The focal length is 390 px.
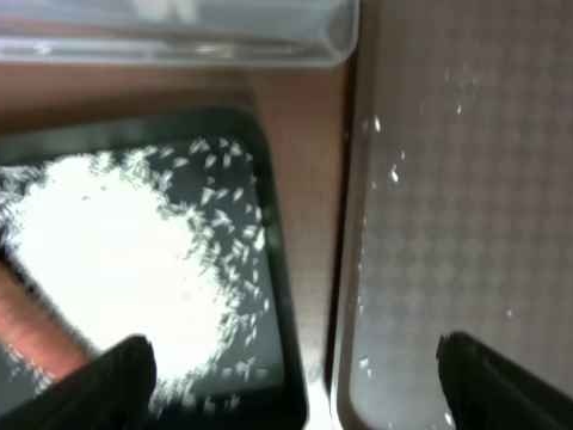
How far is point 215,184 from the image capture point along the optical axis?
9.18 inches

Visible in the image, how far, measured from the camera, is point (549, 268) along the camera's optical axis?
0.825 feet

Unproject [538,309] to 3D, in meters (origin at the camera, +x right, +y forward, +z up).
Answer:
(0.168, 0.253, -0.063)

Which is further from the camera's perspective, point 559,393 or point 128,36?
point 128,36

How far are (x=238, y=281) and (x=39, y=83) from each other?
16.3 centimetres

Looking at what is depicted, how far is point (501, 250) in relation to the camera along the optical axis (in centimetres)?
24.8

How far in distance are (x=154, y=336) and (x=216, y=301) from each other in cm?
4.3

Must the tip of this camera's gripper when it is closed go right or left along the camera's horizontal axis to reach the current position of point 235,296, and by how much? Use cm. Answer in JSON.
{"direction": "left", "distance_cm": 3.2}

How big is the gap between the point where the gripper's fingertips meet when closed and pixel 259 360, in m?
0.160

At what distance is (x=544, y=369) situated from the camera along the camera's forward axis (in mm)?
257

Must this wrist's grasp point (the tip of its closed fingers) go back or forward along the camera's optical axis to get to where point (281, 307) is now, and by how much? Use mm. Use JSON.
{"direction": "forward", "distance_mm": 145}

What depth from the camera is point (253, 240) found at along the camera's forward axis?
0.237 m

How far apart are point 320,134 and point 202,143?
2.81 inches

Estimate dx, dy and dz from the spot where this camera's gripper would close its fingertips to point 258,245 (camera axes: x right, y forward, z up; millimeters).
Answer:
(-18, 143, 15)

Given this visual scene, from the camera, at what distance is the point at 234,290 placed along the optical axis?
239 mm

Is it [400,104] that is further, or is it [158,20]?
[400,104]

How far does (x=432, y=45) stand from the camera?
23.5 centimetres

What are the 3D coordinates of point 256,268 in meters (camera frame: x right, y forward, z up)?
(-0.019, 0.239, -0.033)

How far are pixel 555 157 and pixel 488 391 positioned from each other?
23.1cm

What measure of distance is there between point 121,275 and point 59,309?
0.042 m

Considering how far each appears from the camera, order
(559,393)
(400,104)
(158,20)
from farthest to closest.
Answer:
(400,104) > (158,20) > (559,393)

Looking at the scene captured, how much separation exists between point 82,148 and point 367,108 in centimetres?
16.9

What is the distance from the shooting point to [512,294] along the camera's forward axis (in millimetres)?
251

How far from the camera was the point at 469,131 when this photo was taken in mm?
241

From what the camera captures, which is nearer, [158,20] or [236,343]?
[158,20]

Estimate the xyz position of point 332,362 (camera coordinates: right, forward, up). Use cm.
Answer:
(3.0, 24.9, -9.5)

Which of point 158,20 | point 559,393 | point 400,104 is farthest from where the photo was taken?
point 400,104
